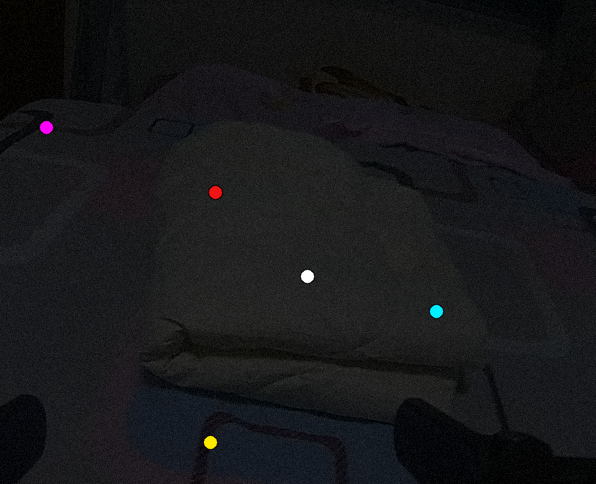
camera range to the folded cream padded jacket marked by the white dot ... 0.401 metres
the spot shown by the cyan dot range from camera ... 0.419 metres
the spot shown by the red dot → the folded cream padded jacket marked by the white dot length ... 0.129 metres
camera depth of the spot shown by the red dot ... 0.482 metres
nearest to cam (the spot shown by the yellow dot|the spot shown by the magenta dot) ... the spot shown by the yellow dot
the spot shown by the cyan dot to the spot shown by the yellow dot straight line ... 0.189 metres
